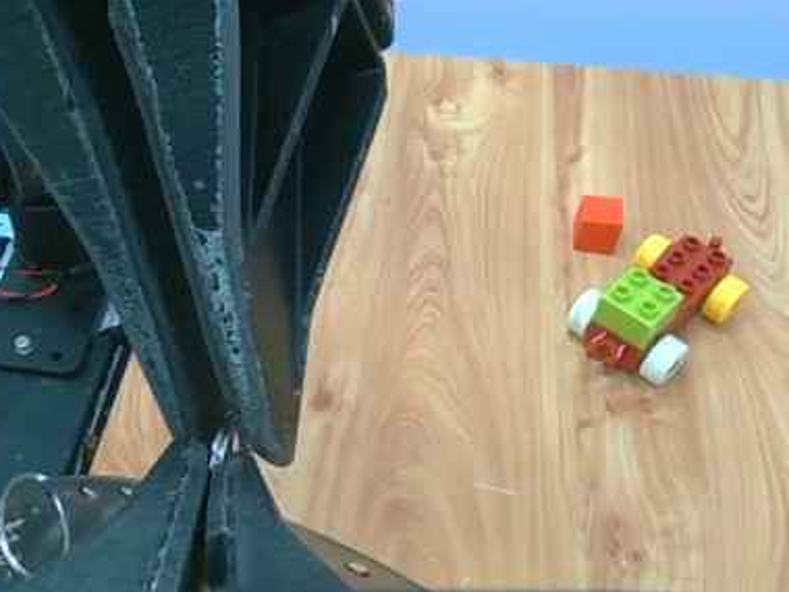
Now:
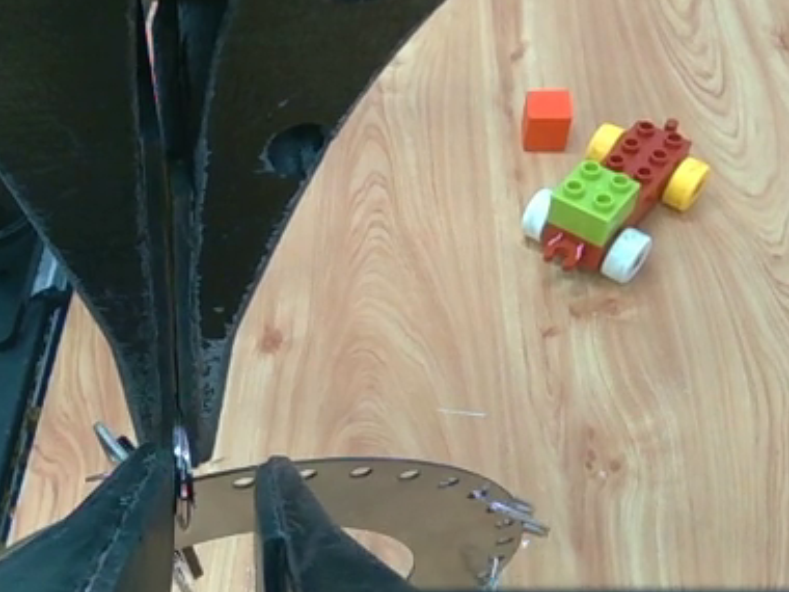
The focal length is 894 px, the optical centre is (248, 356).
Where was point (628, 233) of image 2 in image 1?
[667, 339]
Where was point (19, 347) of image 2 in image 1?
[84, 378]
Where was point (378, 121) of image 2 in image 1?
[439, 205]
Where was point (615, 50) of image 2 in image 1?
[667, 165]
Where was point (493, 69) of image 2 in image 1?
[551, 169]
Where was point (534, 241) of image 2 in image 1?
[578, 336]
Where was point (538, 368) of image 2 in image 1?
[572, 456]
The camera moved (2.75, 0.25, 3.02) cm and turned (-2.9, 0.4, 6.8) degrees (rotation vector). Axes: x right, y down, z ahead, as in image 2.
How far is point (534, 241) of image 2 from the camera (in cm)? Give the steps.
Match in image 1: (578, 336)
Lens distortion: small
Without the rotation = (578, 336) rotated by (2.9, -0.4, -6.8) degrees = (565, 252)
Shift in x = 565 - 534 = 31 px
Pixels from centre = 565 - 248 = 317 px
Depth = (focal length * move right - pixels from centre * move ahead) / shift = (894 * 2.75 - 317 * 3.02) / 31 = (2458.5 - 957.34) / 31 = 1501.16 / 31 = 48.4 cm
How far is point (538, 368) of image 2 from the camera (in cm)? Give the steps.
Match in image 1: (572, 456)
Lens distortion: small
Without the rotation = (572, 456) rotated by (2.9, -0.4, -6.8) degrees = (571, 372)
Shift in x = 571 - 538 = 33 px
Pixels from centre = 571 - 248 = 323 px
Depth = (focal length * move right - pixels from centre * move ahead) / shift = (894 * 2.75 - 323 * 3.02) / 33 = (2458.5 - 975.46) / 33 = 1483.04 / 33 = 44.9 cm
